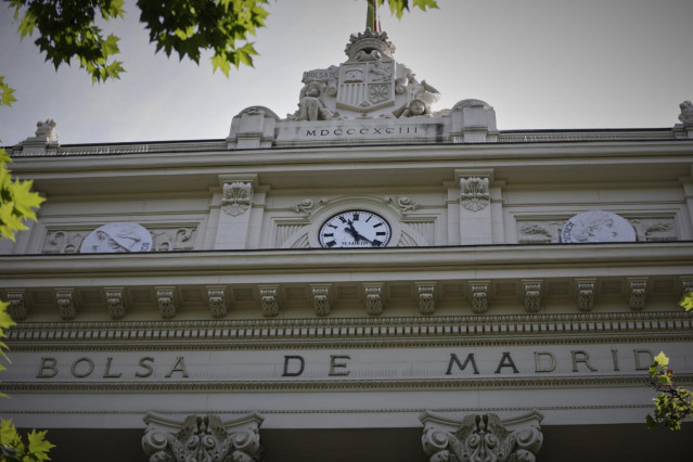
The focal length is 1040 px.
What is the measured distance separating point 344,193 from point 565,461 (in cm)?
722

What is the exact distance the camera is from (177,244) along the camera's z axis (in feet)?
67.6

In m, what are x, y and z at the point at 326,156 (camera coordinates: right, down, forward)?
(-0.39, -1.49, 20.91)

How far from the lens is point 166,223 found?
2103 centimetres

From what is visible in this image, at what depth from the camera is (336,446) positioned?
17.0 metres

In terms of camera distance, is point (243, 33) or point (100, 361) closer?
point (243, 33)

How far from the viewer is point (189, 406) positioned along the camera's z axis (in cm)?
1738

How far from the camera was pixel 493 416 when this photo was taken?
1638 cm

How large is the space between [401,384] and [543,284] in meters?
2.98

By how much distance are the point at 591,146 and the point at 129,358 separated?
32.2 feet

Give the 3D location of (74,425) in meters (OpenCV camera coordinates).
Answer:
(-4.54, 3.25, 17.34)

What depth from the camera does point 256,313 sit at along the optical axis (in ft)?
60.2

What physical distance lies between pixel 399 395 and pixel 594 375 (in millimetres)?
3208

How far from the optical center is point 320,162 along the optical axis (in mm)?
20938

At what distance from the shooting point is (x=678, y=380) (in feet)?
55.3

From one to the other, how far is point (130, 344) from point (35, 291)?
2.01 m

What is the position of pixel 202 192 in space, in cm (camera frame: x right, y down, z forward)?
(-298, -79, 2145)

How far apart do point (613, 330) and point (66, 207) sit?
37.2 feet

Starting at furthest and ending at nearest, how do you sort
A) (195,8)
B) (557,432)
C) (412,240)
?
1. (412,240)
2. (557,432)
3. (195,8)

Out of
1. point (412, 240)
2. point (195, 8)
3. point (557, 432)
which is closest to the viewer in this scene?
point (195, 8)

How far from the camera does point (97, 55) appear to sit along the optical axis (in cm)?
1148

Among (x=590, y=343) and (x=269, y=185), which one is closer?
(x=590, y=343)

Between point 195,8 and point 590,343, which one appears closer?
point 195,8
